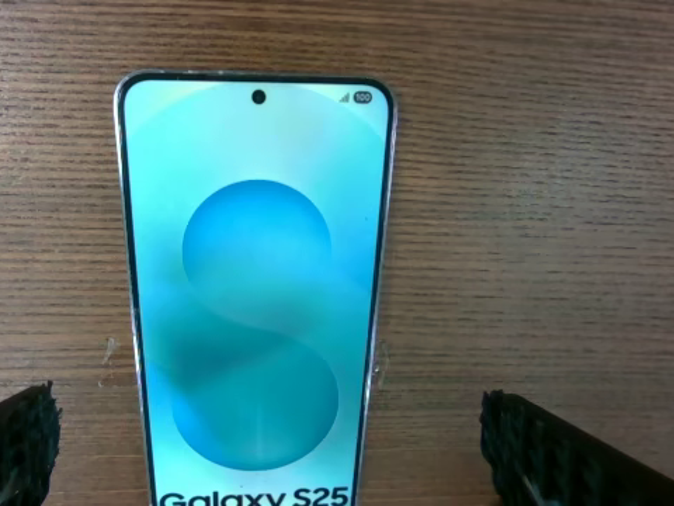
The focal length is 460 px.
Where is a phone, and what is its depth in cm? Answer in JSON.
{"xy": [257, 152], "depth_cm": 11.7}
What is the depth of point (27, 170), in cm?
12.1
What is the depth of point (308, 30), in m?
0.12
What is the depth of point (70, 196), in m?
0.12
